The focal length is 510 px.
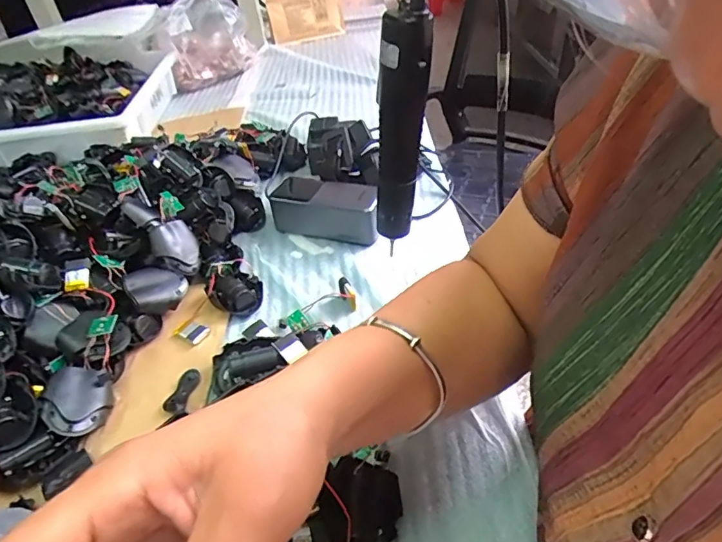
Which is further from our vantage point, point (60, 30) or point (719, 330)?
point (60, 30)

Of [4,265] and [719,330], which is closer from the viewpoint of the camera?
[719,330]

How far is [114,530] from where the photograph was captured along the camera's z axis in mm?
161

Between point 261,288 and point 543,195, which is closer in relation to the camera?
point 543,195

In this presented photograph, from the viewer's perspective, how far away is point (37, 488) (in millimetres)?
392

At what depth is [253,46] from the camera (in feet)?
3.55

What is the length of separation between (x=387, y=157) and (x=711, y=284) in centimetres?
29.3

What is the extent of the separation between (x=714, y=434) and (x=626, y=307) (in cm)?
6.2

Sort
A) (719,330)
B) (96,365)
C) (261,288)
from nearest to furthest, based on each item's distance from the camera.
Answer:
1. (719,330)
2. (96,365)
3. (261,288)

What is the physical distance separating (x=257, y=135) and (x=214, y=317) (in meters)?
0.34

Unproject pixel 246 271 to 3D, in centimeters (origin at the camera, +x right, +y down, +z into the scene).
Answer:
(-12.7, 0.0, 56.4)

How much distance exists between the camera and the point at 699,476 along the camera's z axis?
0.18m

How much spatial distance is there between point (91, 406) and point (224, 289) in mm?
156

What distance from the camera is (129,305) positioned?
0.51 m

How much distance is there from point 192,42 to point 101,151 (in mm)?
363

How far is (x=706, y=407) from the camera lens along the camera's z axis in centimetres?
18.5

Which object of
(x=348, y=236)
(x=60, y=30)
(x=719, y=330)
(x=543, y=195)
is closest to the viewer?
(x=719, y=330)

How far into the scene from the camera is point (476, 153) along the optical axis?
1310mm

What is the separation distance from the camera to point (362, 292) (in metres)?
0.52

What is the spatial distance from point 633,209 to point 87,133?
80.1 cm

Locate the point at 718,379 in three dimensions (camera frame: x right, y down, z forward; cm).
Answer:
(12.8, 3.9, 18.3)

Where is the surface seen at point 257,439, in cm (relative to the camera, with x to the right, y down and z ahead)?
(-3.7, 6.0, 18.3)

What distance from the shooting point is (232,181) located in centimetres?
61.3
